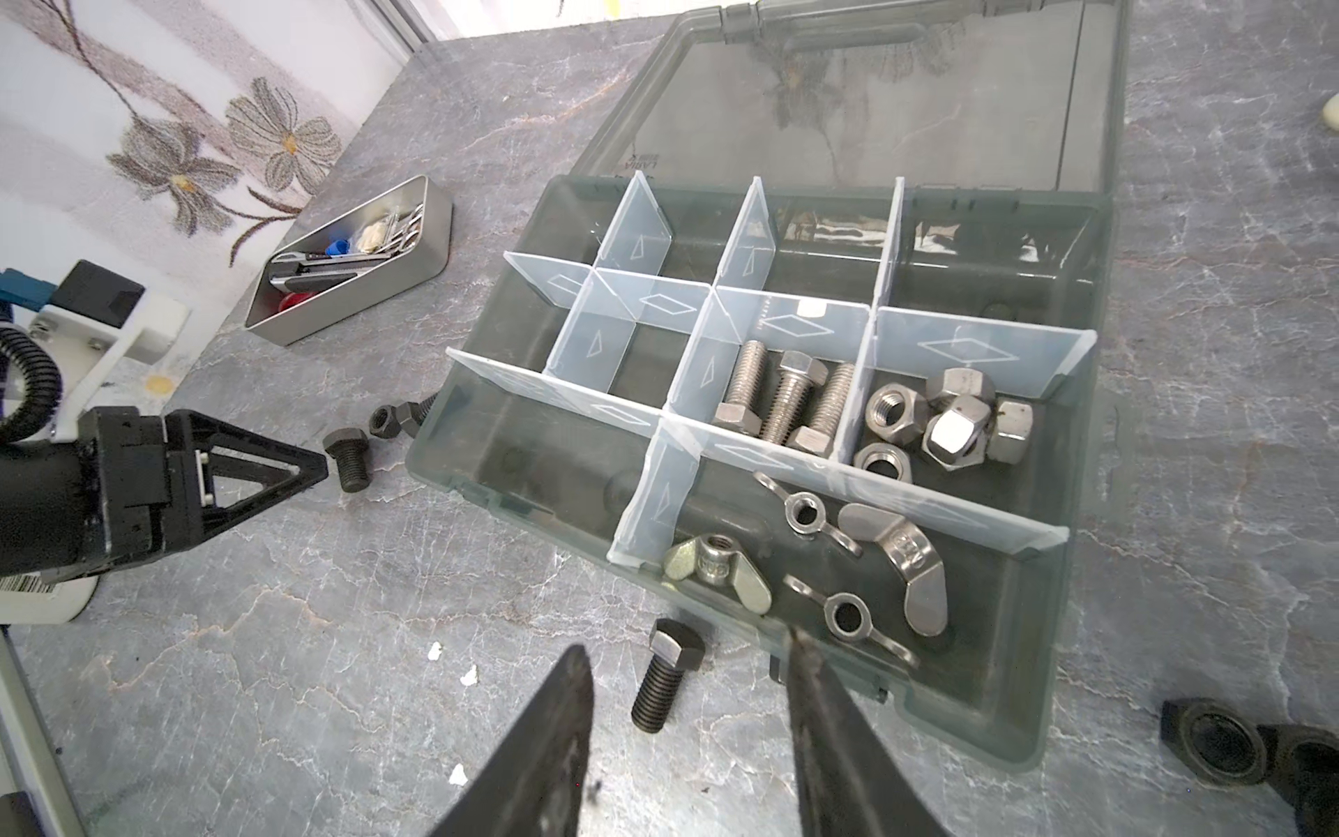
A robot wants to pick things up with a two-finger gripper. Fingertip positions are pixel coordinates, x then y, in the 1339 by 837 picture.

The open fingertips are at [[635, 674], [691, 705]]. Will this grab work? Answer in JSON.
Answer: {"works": true}

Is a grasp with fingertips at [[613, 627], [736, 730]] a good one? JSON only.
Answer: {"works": true}

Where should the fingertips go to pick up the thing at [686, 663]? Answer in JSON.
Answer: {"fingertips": [[621, 636], [732, 713]]}

